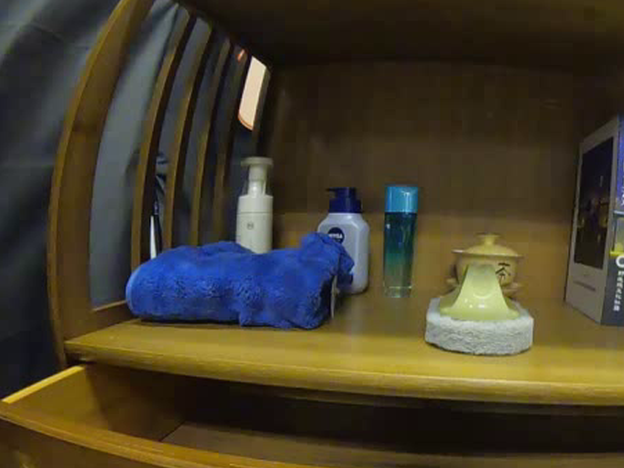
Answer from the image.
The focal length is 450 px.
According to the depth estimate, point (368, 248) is 60 cm from the camera.
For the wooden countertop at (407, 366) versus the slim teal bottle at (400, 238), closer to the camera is the wooden countertop.
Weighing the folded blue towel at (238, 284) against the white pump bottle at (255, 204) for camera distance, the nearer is the folded blue towel.
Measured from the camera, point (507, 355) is 27 cm away.
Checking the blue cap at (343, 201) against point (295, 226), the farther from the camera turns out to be point (295, 226).
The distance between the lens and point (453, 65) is 59 cm.
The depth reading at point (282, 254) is 42 cm.
